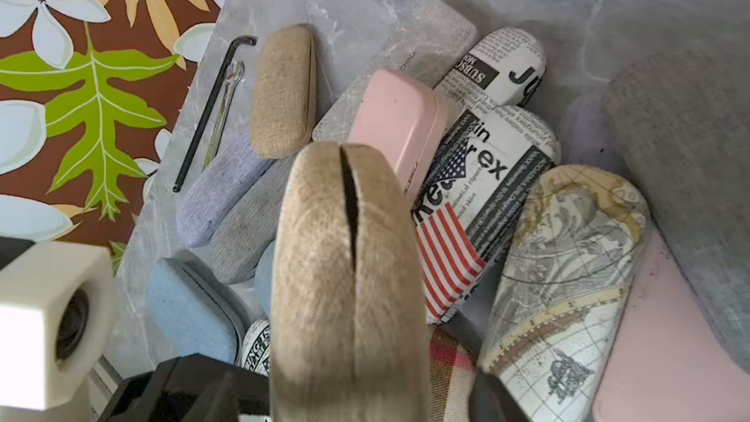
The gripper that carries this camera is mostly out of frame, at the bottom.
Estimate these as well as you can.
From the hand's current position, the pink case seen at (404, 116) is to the right.
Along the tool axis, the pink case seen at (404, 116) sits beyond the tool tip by 21.5 centimetres.
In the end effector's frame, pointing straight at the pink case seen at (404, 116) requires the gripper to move down.
